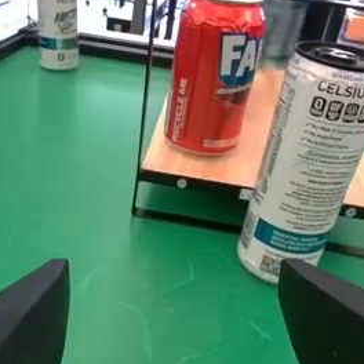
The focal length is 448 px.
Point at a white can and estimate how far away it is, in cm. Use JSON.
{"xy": [310, 156], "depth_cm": 25.8}
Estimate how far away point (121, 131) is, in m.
0.505
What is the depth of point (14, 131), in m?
0.477
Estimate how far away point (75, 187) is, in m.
0.401
